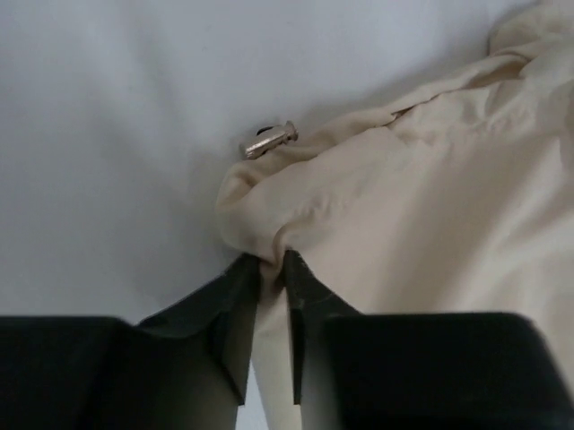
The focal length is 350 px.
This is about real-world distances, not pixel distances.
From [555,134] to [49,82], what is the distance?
22.9 cm

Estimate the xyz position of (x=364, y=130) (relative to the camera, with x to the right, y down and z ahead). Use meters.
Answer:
(0.033, -0.039, 0.154)

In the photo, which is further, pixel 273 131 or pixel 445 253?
pixel 445 253

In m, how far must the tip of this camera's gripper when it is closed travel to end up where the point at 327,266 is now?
0.023

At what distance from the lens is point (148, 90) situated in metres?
0.128

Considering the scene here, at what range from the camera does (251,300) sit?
11.9cm

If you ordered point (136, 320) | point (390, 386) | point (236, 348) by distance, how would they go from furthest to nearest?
point (136, 320), point (236, 348), point (390, 386)

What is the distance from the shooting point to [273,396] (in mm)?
154

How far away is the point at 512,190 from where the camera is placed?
0.577ft

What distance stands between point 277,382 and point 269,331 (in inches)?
1.02

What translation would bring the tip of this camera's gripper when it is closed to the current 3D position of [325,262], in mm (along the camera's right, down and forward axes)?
(21, 2, 1)

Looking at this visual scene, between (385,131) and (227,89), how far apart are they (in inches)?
2.73

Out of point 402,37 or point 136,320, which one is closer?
point 136,320

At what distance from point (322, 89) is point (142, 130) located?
3.10 inches

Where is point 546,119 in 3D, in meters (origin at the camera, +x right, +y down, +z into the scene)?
(0.134, -0.052, 0.181)

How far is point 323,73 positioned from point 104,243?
0.115 m

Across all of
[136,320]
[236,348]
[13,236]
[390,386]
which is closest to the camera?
[390,386]

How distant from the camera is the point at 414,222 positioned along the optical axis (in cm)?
16.8

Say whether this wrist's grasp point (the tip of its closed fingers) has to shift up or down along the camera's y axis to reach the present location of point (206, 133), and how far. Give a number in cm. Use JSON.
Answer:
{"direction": "up", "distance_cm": 5.0}

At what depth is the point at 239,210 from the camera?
0.436 feet

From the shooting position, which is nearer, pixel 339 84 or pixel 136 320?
pixel 136 320

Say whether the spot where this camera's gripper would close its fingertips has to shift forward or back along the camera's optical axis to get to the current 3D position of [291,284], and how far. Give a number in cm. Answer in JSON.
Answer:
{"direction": "back", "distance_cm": 4.6}

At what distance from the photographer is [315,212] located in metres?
0.145

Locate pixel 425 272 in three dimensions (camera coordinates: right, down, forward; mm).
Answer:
(65, 25, 168)

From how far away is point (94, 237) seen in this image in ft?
0.415

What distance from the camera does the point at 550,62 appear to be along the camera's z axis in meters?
0.174

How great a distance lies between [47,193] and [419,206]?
153 mm
